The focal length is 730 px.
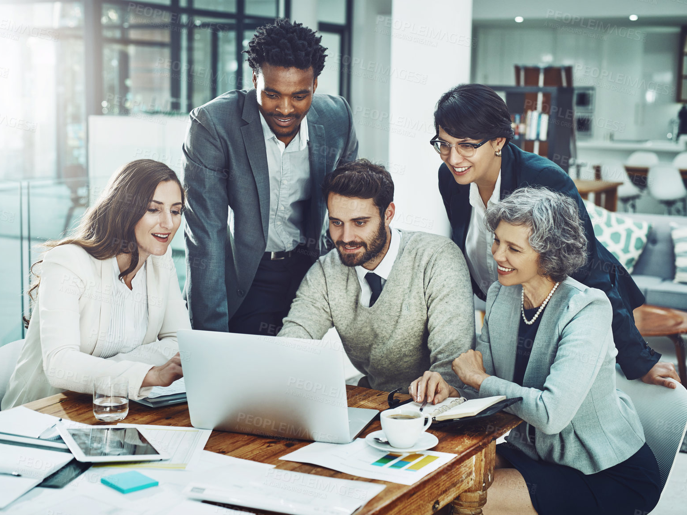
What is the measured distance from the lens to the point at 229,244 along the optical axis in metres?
2.47

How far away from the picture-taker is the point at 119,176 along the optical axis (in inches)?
79.9

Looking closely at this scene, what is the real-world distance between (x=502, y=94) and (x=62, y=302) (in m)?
5.69

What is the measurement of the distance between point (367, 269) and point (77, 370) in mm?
847

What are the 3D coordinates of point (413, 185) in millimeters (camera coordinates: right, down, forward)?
(459, -472, 4763)

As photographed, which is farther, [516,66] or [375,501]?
[516,66]

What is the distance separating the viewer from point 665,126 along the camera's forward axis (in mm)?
10594

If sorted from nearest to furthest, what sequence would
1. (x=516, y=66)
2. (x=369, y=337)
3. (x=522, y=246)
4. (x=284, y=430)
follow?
(x=284, y=430) < (x=522, y=246) < (x=369, y=337) < (x=516, y=66)

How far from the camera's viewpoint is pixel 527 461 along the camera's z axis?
176 cm

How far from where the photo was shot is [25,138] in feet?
23.4

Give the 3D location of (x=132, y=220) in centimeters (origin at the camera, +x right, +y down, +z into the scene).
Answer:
(-58, -10, 200)

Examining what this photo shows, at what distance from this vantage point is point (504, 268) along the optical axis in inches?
72.3

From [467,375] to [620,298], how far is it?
546 mm

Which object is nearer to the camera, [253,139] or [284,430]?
[284,430]

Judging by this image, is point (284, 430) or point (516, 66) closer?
point (284, 430)

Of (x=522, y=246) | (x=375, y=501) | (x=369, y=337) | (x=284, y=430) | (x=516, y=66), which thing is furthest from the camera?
(x=516, y=66)

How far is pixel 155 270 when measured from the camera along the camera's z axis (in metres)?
2.06

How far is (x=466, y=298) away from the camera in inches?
80.5

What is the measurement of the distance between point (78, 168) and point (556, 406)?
6.48 m

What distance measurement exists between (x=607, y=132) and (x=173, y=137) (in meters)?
8.20

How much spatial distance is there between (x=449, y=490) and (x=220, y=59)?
23.7 ft

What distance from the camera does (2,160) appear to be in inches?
279

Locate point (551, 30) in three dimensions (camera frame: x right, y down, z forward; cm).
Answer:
(310, -338, 1085)
